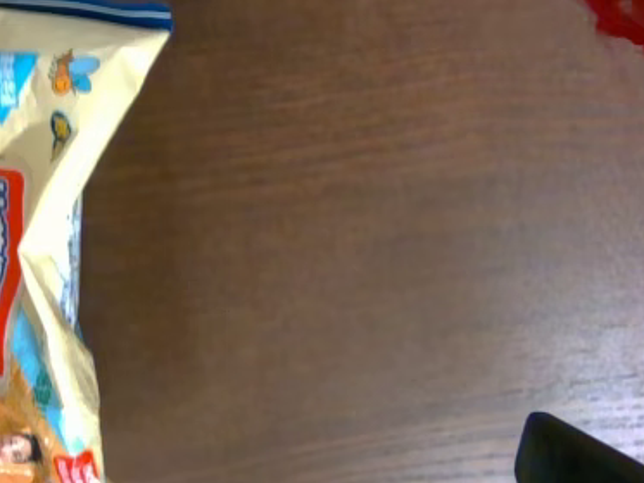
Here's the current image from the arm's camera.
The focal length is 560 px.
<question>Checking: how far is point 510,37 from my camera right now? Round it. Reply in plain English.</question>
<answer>The distance from the camera to point 510,37 is 27 cm.</answer>
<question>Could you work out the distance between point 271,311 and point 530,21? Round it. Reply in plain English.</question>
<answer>In the real scene, point 271,311 and point 530,21 are separated by 18 cm, point to point.</answer>
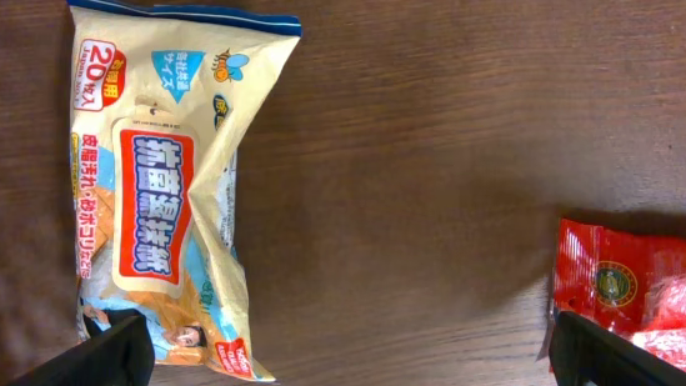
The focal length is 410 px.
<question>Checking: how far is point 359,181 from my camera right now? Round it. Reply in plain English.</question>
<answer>The distance from the camera to point 359,181 is 27 cm.</answer>
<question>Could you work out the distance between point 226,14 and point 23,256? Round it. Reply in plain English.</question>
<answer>In the real scene, point 226,14 and point 23,256 are separated by 21 cm, point to point.</answer>
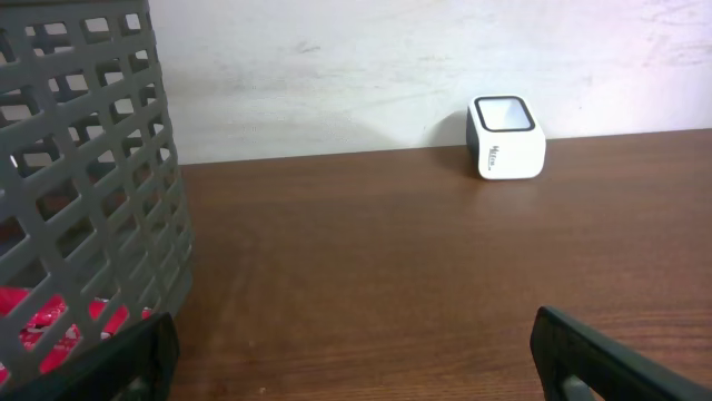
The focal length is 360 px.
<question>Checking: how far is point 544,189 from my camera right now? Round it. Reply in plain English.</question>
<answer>The distance from the camera to point 544,189 is 48 cm.</answer>
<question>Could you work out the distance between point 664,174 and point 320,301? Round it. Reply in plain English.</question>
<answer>In the real scene, point 664,174 and point 320,301 are separated by 51 cm, point to point.</answer>
